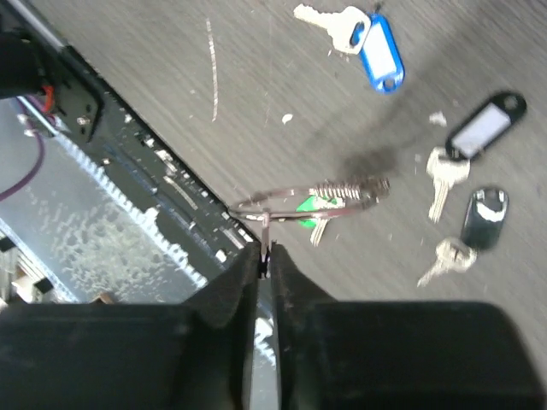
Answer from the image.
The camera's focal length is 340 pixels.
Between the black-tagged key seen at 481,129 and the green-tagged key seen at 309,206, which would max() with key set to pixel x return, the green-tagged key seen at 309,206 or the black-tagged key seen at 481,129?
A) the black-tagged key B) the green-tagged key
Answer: A
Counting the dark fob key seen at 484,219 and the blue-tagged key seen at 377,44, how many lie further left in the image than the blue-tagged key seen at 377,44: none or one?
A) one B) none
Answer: B
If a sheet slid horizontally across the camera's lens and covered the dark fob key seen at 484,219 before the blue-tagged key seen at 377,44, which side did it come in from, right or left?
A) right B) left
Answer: A
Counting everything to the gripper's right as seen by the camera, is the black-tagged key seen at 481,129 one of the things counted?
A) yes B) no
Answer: A
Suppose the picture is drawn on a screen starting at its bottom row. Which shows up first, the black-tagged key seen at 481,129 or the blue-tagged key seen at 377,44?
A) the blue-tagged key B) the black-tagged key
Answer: B
